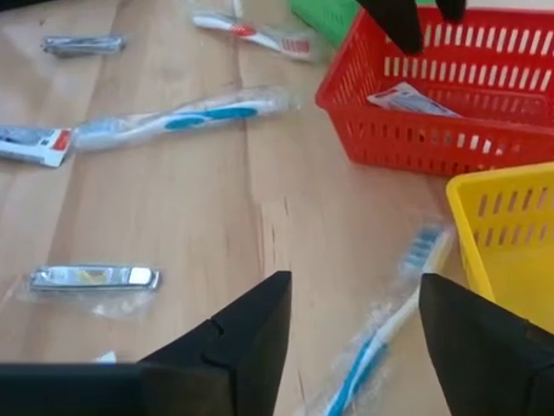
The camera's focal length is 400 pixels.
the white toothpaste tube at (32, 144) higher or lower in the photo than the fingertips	Higher.
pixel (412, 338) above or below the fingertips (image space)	Below.
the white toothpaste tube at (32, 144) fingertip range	12.7 inches.
